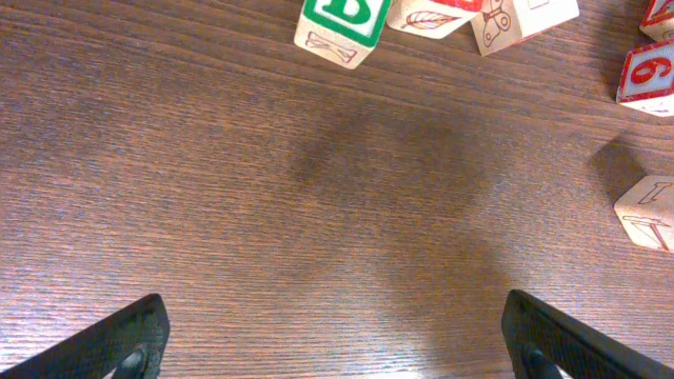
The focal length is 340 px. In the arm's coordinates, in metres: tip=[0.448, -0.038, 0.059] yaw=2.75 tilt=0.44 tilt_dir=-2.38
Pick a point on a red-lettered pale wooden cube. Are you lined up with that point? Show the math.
Red-lettered pale wooden cube: pixel (647, 80)
Spot straight below the gripper: (309, 254)
Gap right in the image: about 0.172 m
Gap up in the image: about 0.086 m
Image right, in the arm's axes = (cos(yaw), sin(yaw)) = (cos(2.75), sin(2.75)) = (-0.924, 0.382)
Image up, in the arm's axes = (-sin(yaw), cos(yaw)) = (-0.382, -0.924)
Move = gap right * image right + gap up * image up = 0.172 * (-0.924, 0.382) + 0.086 * (-0.382, -0.924) = (-0.192, -0.014) m
Target = tip + move = (0.448, -0.038) + (-0.192, -0.014) = (0.256, -0.052) m
Distance to move = sqrt((-0.192)^2 + (-0.014)^2) = 0.193 m
Lined up (within 0.02 m)? 0.193 >= 0.02, so no
